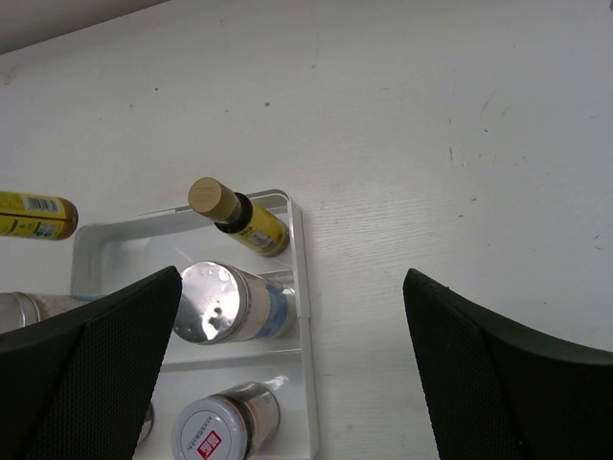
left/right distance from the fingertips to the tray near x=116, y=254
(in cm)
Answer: left: 23.3 centimetres
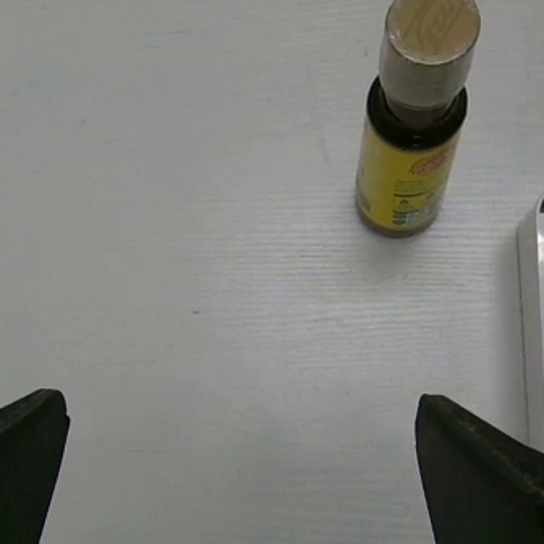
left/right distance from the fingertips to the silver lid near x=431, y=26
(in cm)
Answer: right: 5.5 centimetres
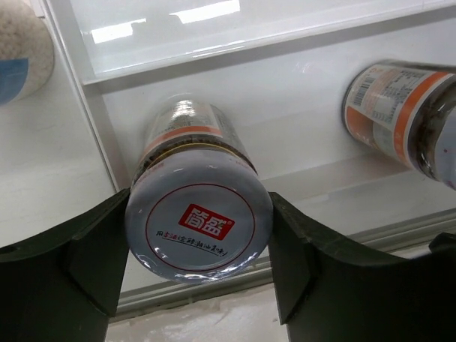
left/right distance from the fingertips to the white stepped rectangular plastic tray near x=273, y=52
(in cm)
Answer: right: 4.7 centimetres
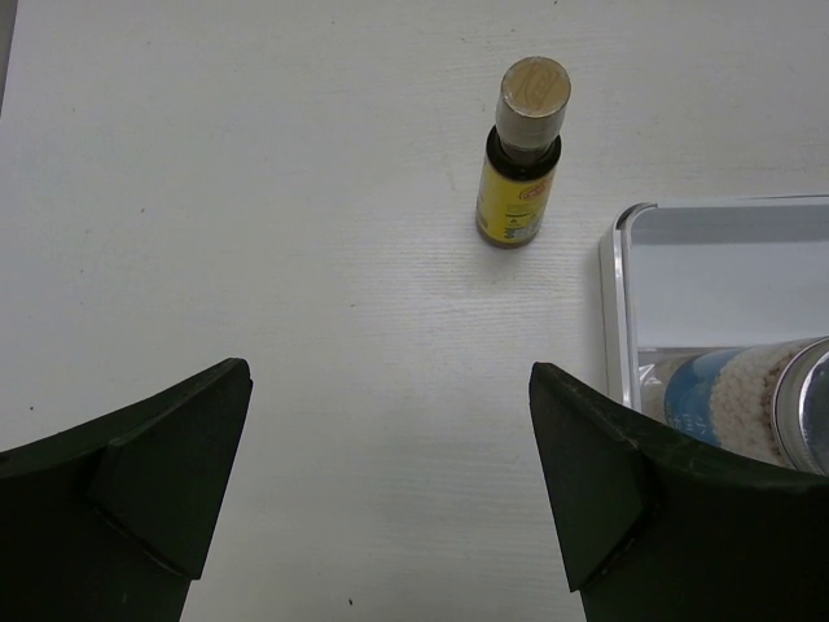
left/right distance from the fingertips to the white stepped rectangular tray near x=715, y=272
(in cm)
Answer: right: 20.1 centimetres
